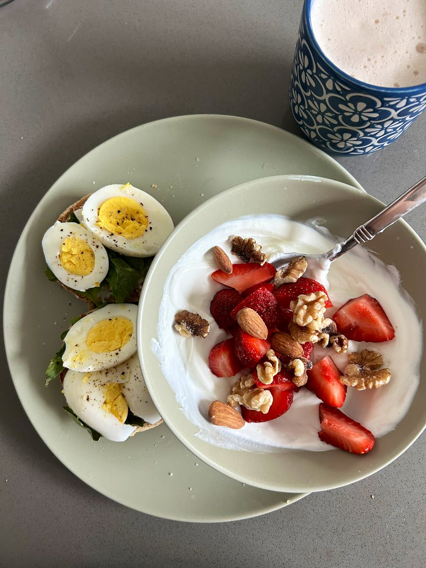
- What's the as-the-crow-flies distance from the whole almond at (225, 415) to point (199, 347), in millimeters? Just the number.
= 42
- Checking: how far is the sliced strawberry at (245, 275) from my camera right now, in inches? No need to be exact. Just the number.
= 14
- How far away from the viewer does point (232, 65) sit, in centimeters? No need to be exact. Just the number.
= 42
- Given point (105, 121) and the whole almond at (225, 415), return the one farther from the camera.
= point (105, 121)
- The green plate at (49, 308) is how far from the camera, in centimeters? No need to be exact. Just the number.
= 39
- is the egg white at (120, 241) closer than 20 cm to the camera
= no
